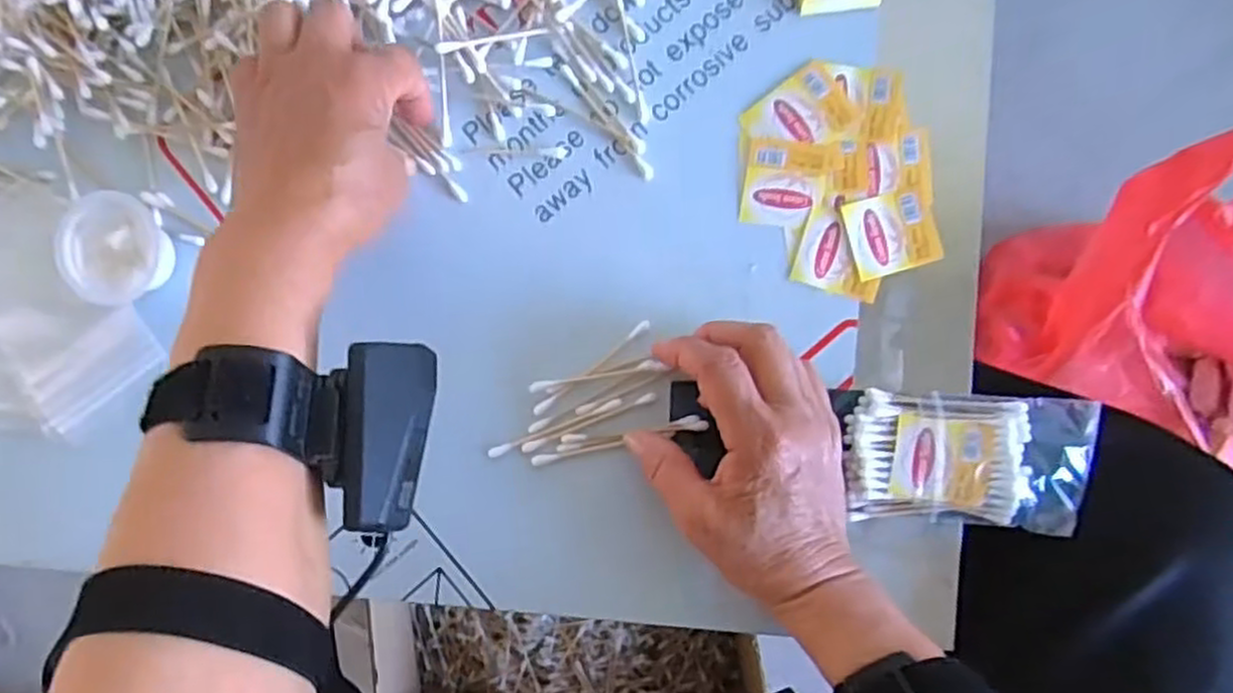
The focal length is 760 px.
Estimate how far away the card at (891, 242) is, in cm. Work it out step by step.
Edges: (848, 245), (935, 224)
Physical size ≈ 4.5 cm
Apparent size = sqrt((935 - 848)^2 + (245 - 224)^2) = 89 px
Depth = focal length * physical size / apparent size = 760 * 4.5 / 89 = 38.4 cm
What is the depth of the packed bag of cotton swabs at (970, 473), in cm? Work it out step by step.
Edges: (843, 448), (1091, 470)
Physical size ≈ 12.1 cm
Apparent size = sqrt((1091 - 843)^2 + (470 - 448)^2) = 249 px
Depth = focal length * physical size / apparent size = 760 * 12.1 / 249 = 36.9 cm
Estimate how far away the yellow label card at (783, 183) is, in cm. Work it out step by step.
Edges: (741, 164), (841, 164)
Physical size ≈ 5.1 cm
Apparent size = 841 - 741 = 100 px
Depth = focal length * physical size / apparent size = 760 * 5.1 / 100 = 38.8 cm
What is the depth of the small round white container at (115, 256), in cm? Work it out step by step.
Edges: (54, 249), (175, 249)
Physical size ≈ 6.2 cm
Apparent size = 175 - 54 = 121 px
Depth = focal length * physical size / apparent size = 760 * 6.2 / 121 = 38.9 cm
